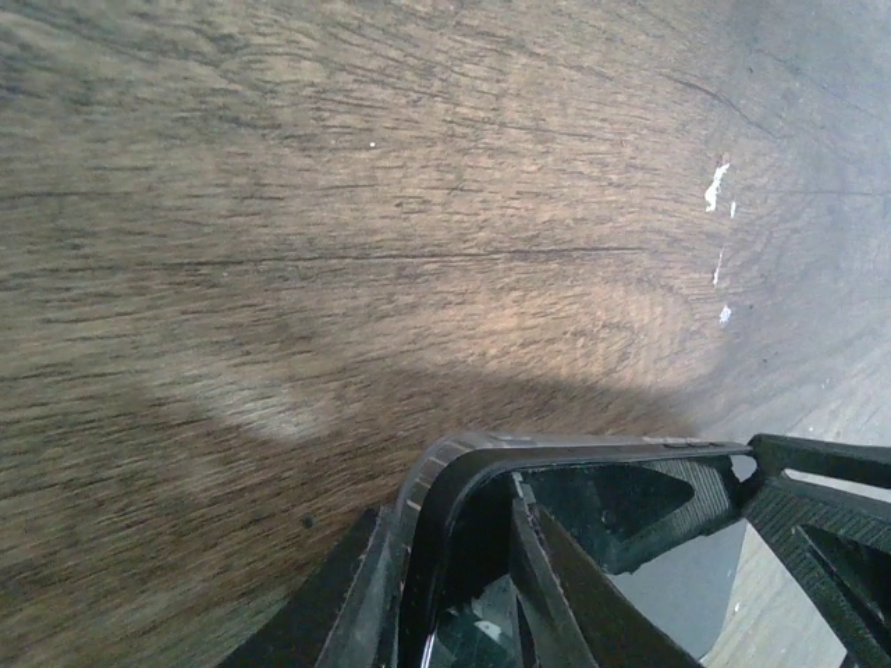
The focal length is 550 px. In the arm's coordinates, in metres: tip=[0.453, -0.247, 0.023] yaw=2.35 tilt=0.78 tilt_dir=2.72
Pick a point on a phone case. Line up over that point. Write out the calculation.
Phone case: pixel (475, 459)
Going straight down, the gripper lands at: (454, 537)
Error right in the image: about 0.003 m
Error up in the image: about 0.013 m
Image right, in the arm's axes = (cos(yaw), sin(yaw)) = (cos(2.35), sin(2.35)) = (-0.703, 0.711)
Image up, in the arm's axes = (-sin(yaw), cos(yaw)) = (-0.711, -0.703)
Move = error right * image right + error up * image up = 0.003 * (-0.703, 0.711) + 0.013 * (-0.711, -0.703) = (-0.011, -0.007) m
Target = tip + move = (0.453, -0.247) + (-0.011, -0.007) = (0.442, -0.254) m
Distance to move = sqrt((-0.011)^2 + (-0.007)^2) = 0.013 m
Already lined up (within 0.02 m)? 0.013 < 0.02, so yes
